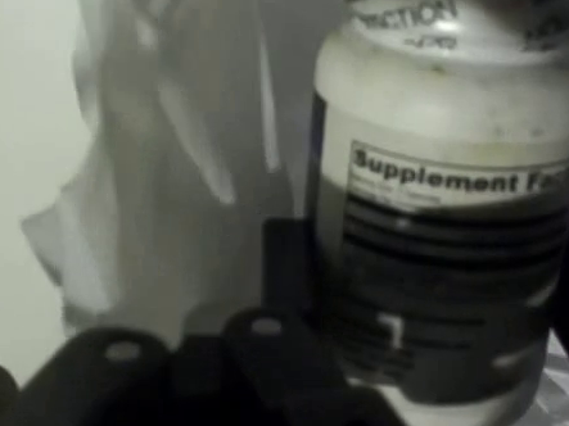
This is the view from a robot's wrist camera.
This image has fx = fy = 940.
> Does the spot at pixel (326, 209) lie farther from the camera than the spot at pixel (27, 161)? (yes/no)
No.
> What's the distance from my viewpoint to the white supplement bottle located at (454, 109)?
The white supplement bottle located at (454, 109) sits 5.5 inches from the camera.
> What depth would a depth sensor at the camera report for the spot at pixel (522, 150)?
Along the camera's viewing axis, the spot at pixel (522, 150) is 5.6 inches out.
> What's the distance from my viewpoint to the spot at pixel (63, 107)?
The distance between the camera and the spot at pixel (63, 107) comes out to 9.5 inches.
